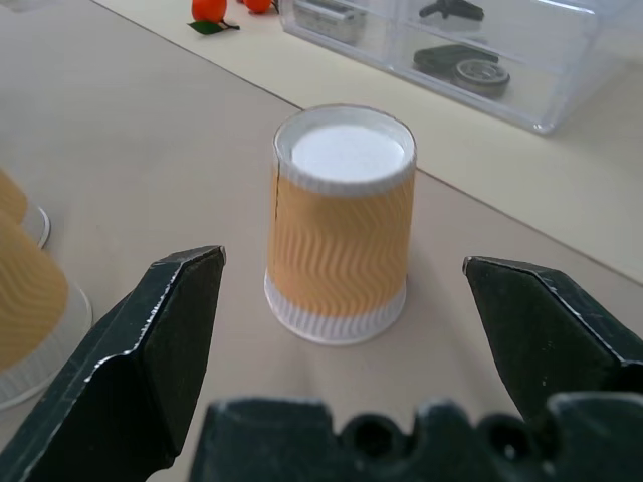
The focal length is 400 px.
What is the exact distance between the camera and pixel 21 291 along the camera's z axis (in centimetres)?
15.4

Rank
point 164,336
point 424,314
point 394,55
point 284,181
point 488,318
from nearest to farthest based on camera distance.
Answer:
point 164,336
point 488,318
point 284,181
point 424,314
point 394,55

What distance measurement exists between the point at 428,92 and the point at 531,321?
341mm

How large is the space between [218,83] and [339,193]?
0.978ft

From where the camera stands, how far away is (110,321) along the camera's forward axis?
0.06 m

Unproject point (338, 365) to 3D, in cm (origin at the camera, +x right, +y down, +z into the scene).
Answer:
(1.0, 5.6, 17.8)

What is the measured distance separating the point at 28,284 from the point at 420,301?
17.6cm

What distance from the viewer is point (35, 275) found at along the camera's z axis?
16.0cm

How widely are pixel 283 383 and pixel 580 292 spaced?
0.13 m

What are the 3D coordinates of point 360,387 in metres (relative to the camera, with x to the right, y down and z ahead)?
(0.019, 0.064, 0.171)

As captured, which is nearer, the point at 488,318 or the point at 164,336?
the point at 164,336

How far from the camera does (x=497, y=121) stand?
1.118 ft

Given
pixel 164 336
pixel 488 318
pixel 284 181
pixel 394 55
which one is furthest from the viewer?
pixel 394 55

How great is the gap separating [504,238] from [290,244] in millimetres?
147

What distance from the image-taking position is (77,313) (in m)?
0.18

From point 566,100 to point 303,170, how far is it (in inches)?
10.61

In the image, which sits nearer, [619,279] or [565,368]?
[565,368]

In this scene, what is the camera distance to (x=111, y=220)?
0.788 feet

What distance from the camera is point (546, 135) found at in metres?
0.33

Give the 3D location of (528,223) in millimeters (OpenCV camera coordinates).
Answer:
(135, -10, 249)

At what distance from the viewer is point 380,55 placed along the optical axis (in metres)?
0.38

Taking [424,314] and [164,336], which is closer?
[164,336]

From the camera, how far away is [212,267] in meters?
0.09
